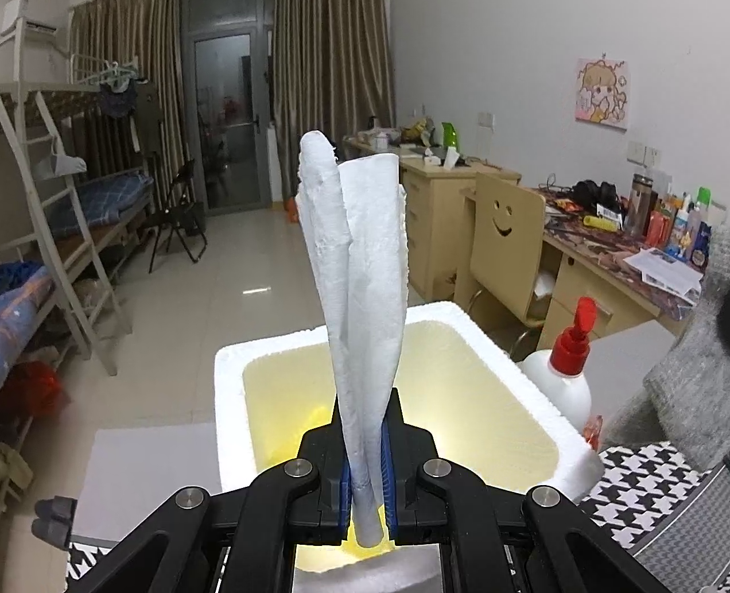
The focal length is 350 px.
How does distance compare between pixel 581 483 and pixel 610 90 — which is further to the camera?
pixel 610 90

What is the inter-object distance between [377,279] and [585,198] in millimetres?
1316

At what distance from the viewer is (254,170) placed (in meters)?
3.41

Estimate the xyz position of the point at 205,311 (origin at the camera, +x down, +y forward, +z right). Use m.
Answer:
(0.086, 1.912, -0.930)

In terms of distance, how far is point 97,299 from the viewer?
155.8 centimetres

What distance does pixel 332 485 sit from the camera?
0.07 m

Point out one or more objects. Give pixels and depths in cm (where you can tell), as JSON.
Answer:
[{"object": "sock", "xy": [724, 367]}, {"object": "white foam box", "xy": [230, 367], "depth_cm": 20.5}]

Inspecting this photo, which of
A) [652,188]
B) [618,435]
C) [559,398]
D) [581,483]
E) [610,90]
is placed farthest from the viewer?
[610,90]

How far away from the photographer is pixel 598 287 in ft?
2.49

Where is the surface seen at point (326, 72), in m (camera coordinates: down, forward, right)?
(-2.202, 2.950, -0.373)

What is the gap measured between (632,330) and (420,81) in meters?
2.83

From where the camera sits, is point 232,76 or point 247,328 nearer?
point 247,328

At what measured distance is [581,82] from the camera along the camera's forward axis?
1128 mm

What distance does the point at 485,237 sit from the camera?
120.2 centimetres

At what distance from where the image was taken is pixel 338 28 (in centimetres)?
272.8

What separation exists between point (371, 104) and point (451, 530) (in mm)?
3719

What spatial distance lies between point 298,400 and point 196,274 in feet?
7.86

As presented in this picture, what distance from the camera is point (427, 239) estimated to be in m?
1.79
